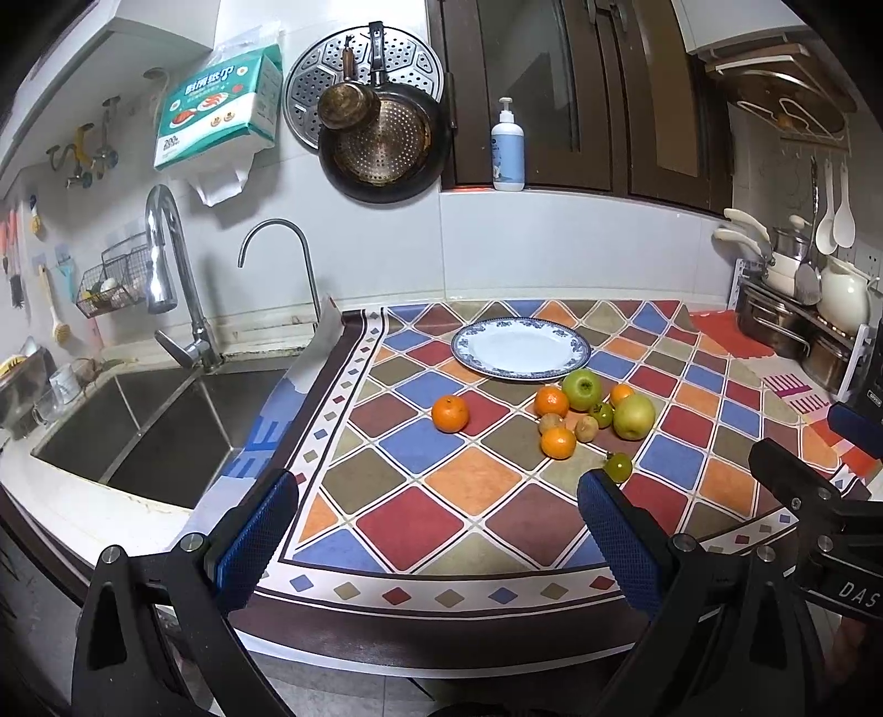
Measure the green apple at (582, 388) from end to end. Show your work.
True span ~ 4.9 cm
Edges: (574, 370), (592, 409)
Span in pixels = sqrt((592 - 574)**2 + (409 - 370)**2) = 43 px
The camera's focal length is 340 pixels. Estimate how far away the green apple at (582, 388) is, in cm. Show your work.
Distance = focal length * true span / span in pixels = 340 * 4.9 / 43 = 38.7 cm
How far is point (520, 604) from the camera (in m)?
0.20
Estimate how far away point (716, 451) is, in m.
0.29
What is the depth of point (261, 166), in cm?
49.7
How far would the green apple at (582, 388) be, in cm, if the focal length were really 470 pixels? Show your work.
Distance = focal length * true span / span in pixels = 470 * 4.9 / 43 = 53.6 cm
